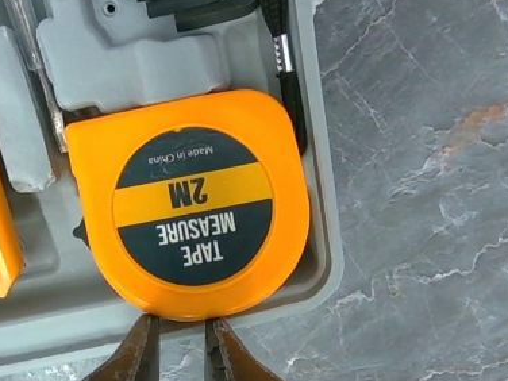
Can you estimate how wide the tape measure located at (195, 189) actually is? 0.057 meters
How much distance separates the camera from the tape measure located at (195, 189)? 0.135 meters
